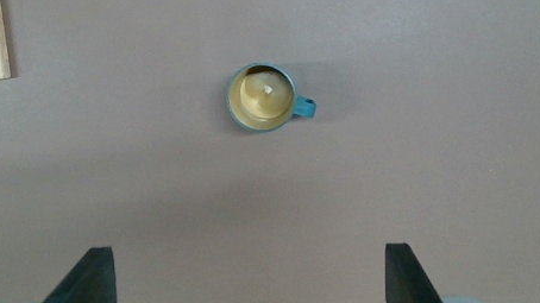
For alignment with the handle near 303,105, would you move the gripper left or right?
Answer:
Right, that's it.
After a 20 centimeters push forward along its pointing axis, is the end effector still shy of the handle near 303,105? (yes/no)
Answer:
Yes.
